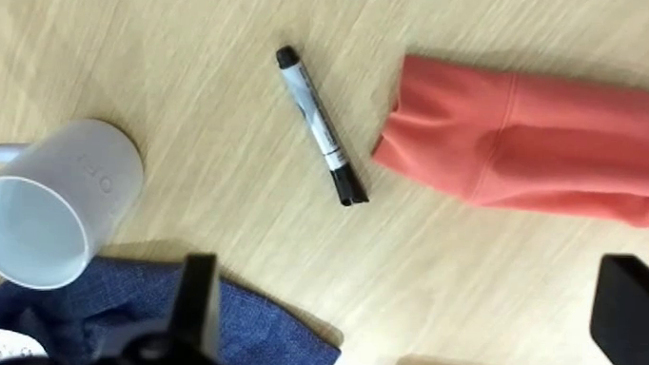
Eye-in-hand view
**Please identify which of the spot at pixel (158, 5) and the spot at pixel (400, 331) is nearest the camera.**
The spot at pixel (158, 5)

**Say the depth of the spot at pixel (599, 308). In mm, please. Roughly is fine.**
Approx. 163 mm

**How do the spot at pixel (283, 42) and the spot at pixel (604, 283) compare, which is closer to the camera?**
The spot at pixel (604, 283)

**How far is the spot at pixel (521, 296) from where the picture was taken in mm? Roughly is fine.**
Approx. 581 mm

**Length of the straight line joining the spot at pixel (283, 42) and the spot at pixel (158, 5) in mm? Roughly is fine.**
Approx. 95 mm

